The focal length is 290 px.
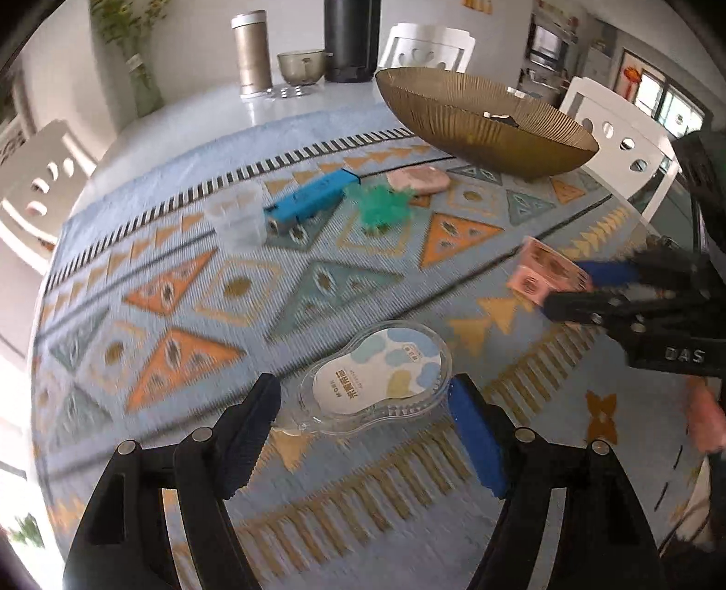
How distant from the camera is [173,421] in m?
0.109

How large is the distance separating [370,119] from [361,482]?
380 mm

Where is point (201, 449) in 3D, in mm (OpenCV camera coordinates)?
(-45, 43, 62)

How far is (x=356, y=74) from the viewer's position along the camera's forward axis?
466 mm

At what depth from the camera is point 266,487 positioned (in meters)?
0.097

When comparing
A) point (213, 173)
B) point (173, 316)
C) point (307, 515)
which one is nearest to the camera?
point (307, 515)

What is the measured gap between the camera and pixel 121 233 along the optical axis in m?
0.193

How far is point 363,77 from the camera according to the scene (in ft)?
1.563

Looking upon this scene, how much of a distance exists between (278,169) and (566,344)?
0.271 m

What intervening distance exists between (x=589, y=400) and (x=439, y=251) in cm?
13.6

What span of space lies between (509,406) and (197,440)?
0.443ft

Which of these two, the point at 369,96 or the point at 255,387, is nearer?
the point at 255,387

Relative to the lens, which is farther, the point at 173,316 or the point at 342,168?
the point at 342,168

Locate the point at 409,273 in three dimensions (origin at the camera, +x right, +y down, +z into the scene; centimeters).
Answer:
(2.8, -1.3, 16.9)

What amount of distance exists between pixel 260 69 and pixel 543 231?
56.1cm

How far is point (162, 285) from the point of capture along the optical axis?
0.159 meters

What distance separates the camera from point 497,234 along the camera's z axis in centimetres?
19.4

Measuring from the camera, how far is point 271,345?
139mm

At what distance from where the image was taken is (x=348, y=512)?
0.093 meters

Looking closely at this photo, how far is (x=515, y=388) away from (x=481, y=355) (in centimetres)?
2.6

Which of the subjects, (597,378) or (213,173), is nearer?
(597,378)

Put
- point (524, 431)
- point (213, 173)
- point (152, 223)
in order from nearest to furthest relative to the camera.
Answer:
1. point (524, 431)
2. point (152, 223)
3. point (213, 173)

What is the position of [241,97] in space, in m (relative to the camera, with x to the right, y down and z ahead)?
(-0.247, -0.408, 0.441)
